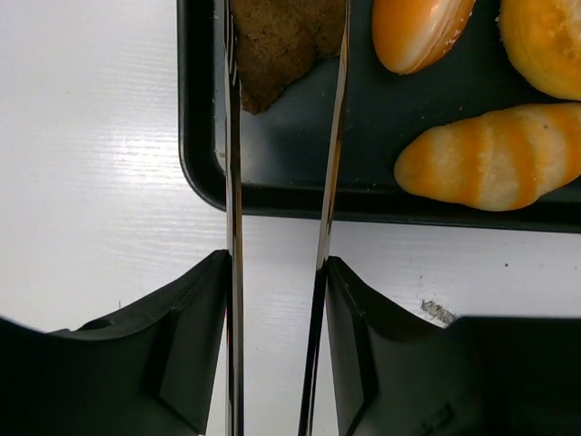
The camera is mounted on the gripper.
Input: Find a striped roll. Give the pixel, then the depth in millimetres. It may not be in the frame, in which case answer "absent".
Output: column 495, row 167, 203mm
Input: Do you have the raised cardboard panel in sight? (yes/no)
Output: no
